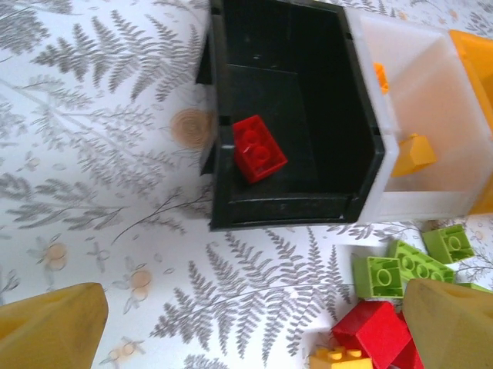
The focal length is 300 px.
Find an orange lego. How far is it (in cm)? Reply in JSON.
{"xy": [341, 357], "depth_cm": 20.3}
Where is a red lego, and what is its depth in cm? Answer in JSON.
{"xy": [259, 157], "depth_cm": 24.8}
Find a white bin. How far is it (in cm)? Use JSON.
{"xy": [430, 101], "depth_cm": 30.5}
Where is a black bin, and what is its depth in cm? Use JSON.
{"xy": [280, 61], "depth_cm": 30.3}
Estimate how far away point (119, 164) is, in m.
0.23
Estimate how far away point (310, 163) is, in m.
0.28
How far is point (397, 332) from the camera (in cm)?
21.7
